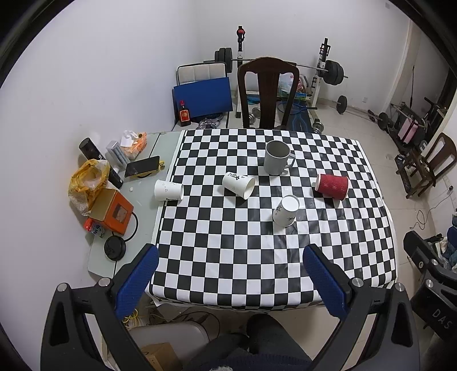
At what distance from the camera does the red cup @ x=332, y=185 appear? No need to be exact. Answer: 20 inches
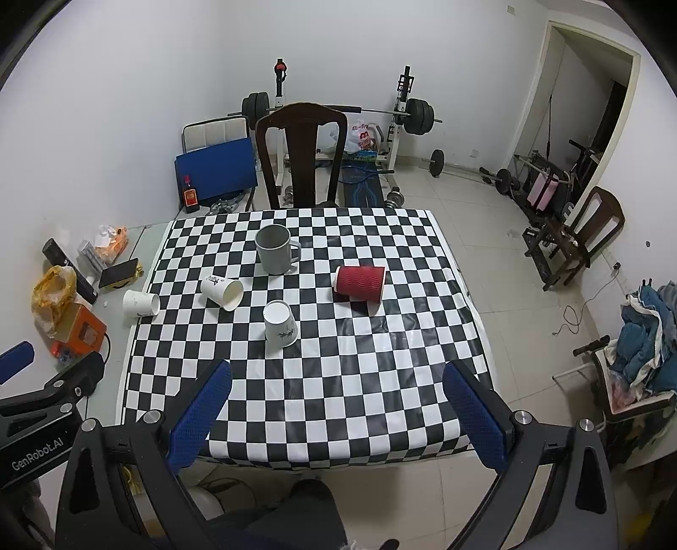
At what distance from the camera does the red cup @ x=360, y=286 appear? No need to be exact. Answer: 22 inches
